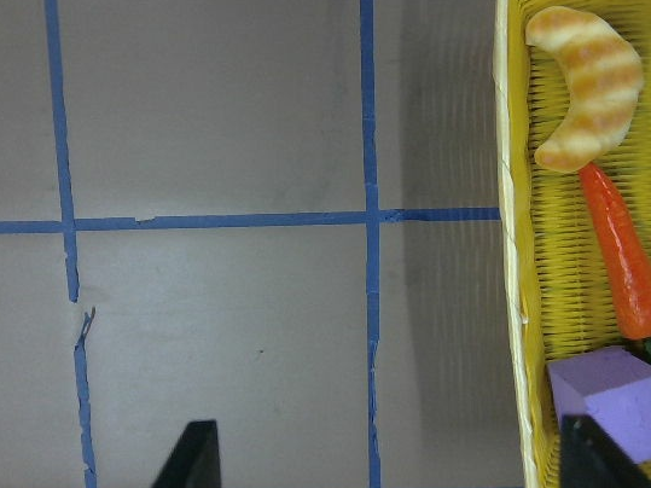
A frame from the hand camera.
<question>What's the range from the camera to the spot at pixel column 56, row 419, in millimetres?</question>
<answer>487 millimetres</answer>
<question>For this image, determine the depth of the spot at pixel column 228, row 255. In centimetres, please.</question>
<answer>45.2 centimetres</answer>
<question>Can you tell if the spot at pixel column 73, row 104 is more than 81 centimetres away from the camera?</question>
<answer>No</answer>
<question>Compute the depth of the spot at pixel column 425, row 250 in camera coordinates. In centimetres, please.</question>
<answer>44.1 centimetres</answer>
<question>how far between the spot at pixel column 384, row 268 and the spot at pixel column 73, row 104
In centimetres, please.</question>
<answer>27.6 centimetres</answer>
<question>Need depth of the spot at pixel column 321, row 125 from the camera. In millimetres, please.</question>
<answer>430 millimetres</answer>
